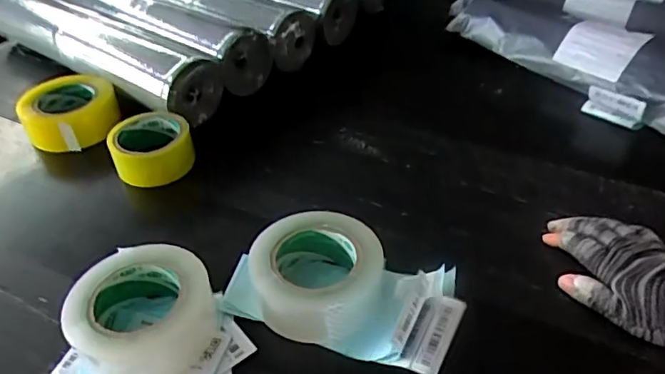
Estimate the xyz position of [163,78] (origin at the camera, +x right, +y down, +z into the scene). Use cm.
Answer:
(-24.0, -15.4, 77.1)

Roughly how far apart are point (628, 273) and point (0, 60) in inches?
40.71

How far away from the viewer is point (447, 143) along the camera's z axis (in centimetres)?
72.3

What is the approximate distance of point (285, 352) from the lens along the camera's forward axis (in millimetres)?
488

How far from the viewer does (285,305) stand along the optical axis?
478 millimetres

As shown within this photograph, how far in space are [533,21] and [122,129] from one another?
0.662m

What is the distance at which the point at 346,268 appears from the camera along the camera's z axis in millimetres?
561

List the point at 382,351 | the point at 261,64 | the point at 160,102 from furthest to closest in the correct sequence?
1. the point at 261,64
2. the point at 160,102
3. the point at 382,351

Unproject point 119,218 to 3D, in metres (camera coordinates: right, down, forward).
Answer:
(-0.249, 0.037, 0.636)

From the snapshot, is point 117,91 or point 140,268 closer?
point 140,268

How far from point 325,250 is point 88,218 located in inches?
11.25

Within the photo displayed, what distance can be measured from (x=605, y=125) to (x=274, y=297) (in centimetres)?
53.7

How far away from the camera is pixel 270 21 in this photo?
0.875 m

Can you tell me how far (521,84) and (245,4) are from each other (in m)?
0.475

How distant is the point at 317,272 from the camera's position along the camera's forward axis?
55.6cm

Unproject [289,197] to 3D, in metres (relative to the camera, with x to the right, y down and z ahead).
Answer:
(-0.053, 0.013, 0.664)

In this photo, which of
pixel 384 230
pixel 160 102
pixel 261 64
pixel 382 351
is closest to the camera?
pixel 382 351

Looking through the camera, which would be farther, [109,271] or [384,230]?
[384,230]

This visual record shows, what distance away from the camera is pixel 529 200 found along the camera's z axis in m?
0.635

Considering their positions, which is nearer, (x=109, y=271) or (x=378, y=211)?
(x=109, y=271)

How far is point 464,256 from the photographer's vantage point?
57.7 cm

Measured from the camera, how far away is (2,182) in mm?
665

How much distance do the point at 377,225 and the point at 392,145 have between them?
0.154 m
